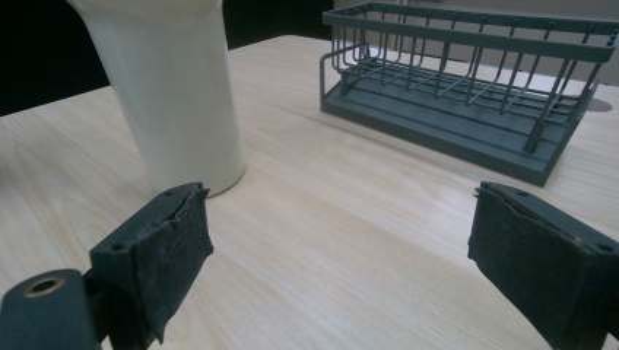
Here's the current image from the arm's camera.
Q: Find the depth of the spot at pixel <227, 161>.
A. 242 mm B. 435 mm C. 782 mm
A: A
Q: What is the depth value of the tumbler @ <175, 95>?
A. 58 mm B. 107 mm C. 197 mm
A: C
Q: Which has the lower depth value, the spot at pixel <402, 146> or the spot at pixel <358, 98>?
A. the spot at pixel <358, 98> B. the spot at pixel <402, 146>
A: B
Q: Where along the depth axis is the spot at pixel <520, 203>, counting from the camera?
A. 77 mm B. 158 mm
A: A
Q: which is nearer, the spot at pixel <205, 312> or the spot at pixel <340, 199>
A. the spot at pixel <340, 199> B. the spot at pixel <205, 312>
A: B
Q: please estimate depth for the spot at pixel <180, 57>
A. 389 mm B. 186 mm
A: B
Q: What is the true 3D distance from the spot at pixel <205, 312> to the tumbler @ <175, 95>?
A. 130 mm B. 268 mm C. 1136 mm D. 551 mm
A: A
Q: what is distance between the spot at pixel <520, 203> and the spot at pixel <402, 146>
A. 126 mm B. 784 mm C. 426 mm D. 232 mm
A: D
